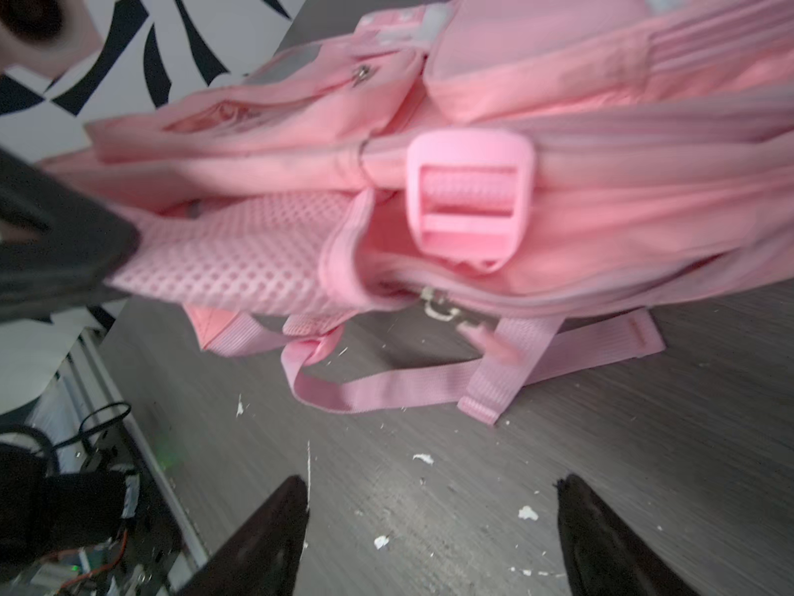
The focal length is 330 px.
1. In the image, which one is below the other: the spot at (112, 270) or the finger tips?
the finger tips
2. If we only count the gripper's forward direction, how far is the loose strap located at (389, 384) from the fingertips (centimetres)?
14.8 centimetres
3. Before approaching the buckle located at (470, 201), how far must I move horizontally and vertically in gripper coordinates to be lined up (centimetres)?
0.3 centimetres to the right, then 6.8 centimetres up
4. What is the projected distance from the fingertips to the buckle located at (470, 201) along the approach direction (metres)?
0.037 metres
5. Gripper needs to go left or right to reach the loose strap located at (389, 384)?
left
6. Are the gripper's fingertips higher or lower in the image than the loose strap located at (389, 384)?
lower
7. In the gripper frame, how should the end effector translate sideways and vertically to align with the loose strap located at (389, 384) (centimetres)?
4.8 centimetres to the left, then 8.7 centimetres down
